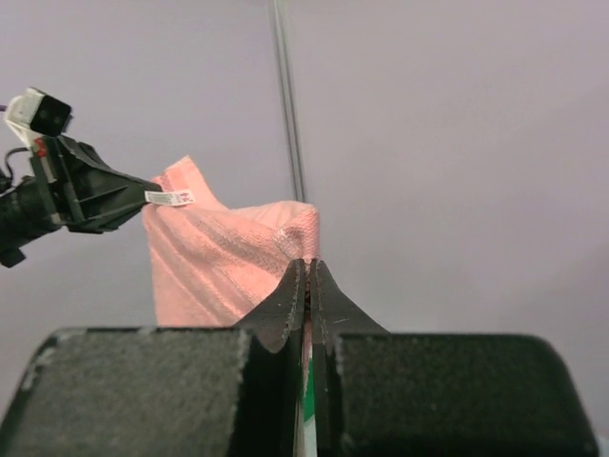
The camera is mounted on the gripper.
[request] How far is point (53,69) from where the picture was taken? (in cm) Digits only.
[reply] 71.3
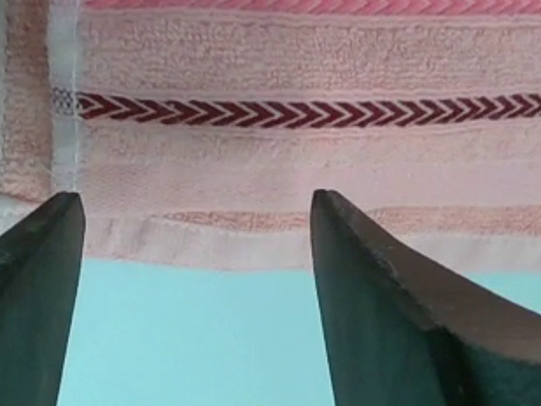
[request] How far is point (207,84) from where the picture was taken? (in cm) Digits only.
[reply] 17.1
